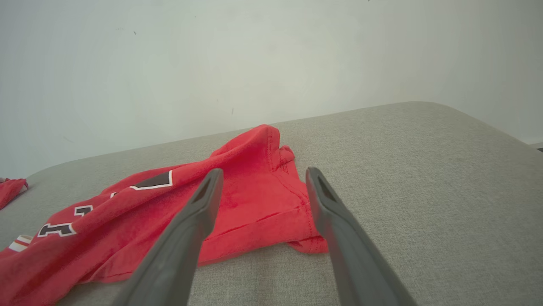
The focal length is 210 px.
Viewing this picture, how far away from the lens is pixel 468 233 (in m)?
0.175

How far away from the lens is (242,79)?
570 mm

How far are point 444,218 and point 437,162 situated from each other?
0.092 m

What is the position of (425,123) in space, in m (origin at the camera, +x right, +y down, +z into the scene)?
(0.251, -0.074, 0.341)

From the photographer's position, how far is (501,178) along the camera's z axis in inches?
8.49

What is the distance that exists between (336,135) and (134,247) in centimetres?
31.2

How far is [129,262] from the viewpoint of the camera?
0.187 meters

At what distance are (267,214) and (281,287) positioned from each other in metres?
0.061

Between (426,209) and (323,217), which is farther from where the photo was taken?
(426,209)

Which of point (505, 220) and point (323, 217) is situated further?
point (505, 220)

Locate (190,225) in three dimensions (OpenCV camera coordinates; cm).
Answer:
(-3.0, 2.0, 7.5)

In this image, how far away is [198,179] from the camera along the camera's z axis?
22.9 centimetres

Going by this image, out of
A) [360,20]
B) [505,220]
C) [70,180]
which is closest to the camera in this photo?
[505,220]

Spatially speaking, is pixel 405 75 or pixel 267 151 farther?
pixel 405 75

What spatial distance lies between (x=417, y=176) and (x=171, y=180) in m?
0.272

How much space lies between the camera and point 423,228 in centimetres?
18.6

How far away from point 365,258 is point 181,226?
2.41 inches

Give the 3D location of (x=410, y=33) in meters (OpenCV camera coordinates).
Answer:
(0.337, -0.334, 0.502)

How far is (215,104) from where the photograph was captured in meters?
0.608

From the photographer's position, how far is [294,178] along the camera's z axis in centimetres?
26.0

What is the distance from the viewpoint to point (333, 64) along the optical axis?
0.547 metres

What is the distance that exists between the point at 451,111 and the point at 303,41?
0.360 meters

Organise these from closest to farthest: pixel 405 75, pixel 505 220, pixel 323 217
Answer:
pixel 323 217, pixel 505 220, pixel 405 75
